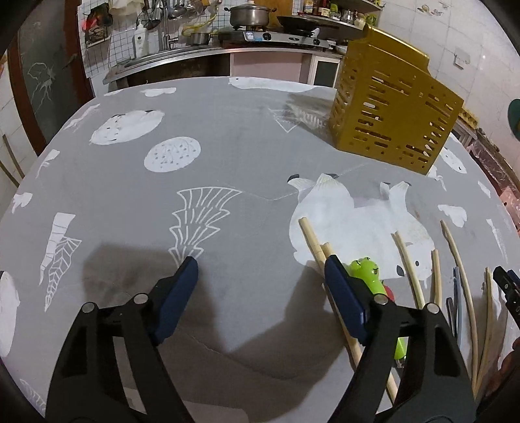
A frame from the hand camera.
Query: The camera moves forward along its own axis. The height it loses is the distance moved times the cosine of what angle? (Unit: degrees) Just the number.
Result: 37
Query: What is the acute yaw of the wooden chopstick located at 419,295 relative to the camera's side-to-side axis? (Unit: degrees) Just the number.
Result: 82
